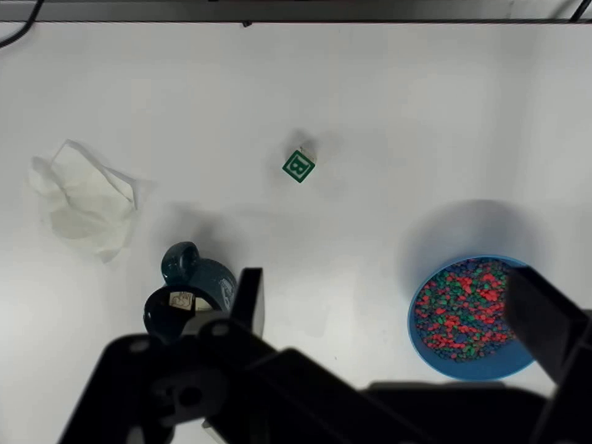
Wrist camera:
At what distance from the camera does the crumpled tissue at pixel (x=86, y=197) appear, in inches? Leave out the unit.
24.4
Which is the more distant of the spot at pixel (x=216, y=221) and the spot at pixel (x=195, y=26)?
spot at pixel (x=216, y=221)
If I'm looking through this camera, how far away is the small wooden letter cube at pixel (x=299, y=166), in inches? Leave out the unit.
22.0
